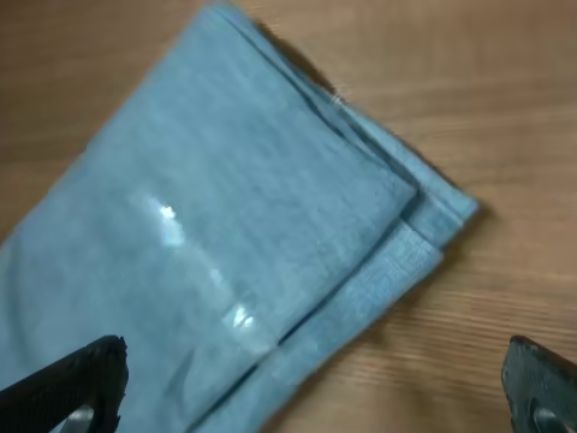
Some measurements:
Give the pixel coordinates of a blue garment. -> x=197, y=253
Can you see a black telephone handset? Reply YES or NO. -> NO
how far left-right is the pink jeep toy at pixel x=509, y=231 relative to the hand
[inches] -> This photo doesn't show any pink jeep toy.
